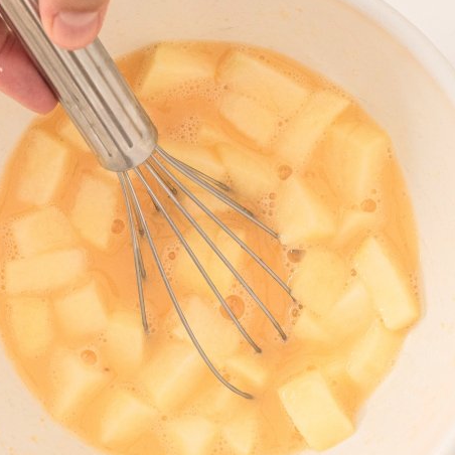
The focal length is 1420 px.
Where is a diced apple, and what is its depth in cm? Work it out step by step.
Position in the image: (262, 81)
Opposite edges: (221, 60), (301, 103)
Size in the image = sqrt((301 - 221)**2 + (103 - 60)**2) = 91 px
Real size ~ 3.3 cm
Distance = focal length * real size / size in the image = 1420 * 3.3 / 91 = 51.5 cm
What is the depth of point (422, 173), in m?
0.506
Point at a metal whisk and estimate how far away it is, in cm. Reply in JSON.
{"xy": [111, 121], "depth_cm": 46.1}
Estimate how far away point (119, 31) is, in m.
0.503
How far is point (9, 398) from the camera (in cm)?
51.1
